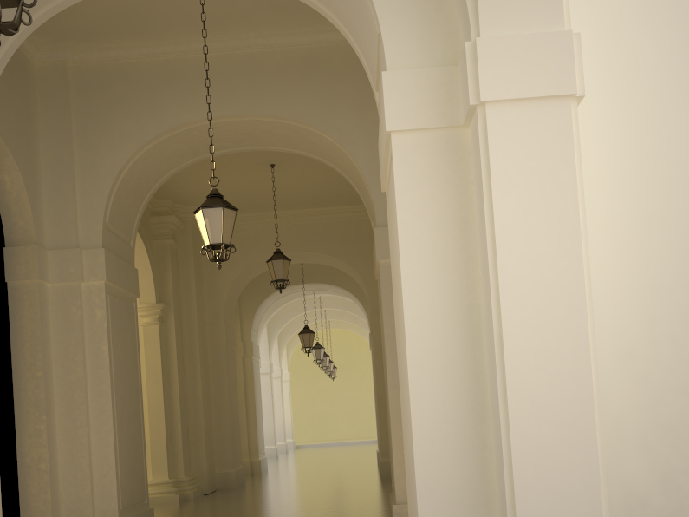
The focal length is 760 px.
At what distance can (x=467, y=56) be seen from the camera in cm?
525

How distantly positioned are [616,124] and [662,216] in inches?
35.7

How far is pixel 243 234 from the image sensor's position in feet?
61.9

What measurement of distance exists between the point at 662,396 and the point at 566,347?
224cm

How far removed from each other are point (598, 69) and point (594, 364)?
3293 mm

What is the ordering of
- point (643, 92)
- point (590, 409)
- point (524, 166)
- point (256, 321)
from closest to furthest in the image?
point (590, 409), point (524, 166), point (643, 92), point (256, 321)

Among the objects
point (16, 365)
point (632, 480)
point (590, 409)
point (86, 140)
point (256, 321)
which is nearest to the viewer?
point (590, 409)

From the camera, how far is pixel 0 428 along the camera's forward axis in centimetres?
889

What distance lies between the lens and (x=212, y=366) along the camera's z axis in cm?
1824

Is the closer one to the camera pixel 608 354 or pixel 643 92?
pixel 608 354

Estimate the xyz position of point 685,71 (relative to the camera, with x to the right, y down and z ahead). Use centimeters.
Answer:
(301, -161, 708)

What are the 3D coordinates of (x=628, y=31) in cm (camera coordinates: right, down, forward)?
(252, -197, 717)

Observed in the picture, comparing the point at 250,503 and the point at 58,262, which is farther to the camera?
the point at 250,503

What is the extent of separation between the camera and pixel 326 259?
1939 centimetres

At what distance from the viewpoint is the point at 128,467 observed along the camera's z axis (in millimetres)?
10060

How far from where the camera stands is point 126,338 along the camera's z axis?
10.6m

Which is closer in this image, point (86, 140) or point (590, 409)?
point (590, 409)

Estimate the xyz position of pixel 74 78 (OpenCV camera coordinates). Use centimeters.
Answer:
(-355, -232, 1058)

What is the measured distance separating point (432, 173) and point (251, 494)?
12368mm

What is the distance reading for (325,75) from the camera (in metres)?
10.5

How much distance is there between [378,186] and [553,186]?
206 inches

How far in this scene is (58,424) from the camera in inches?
377

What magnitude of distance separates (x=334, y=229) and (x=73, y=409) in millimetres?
10126
